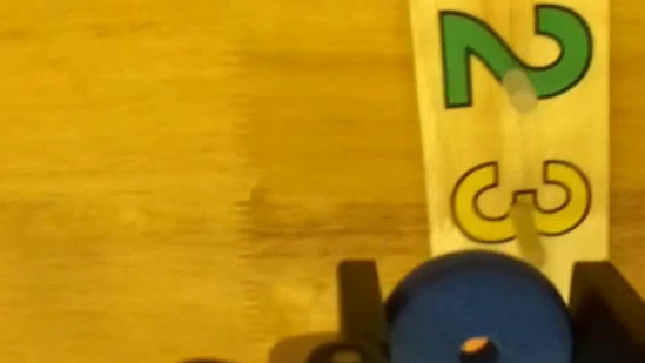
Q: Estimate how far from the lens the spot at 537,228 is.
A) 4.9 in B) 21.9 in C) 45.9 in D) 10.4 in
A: D
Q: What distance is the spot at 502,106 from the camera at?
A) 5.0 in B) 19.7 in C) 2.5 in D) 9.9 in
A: D
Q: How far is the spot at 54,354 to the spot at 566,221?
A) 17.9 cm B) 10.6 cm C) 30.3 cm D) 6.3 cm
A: A
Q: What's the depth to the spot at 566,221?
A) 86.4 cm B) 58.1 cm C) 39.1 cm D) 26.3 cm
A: D
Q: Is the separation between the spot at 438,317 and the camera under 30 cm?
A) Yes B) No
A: A
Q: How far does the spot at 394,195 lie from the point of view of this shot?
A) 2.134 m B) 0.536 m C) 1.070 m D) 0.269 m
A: D
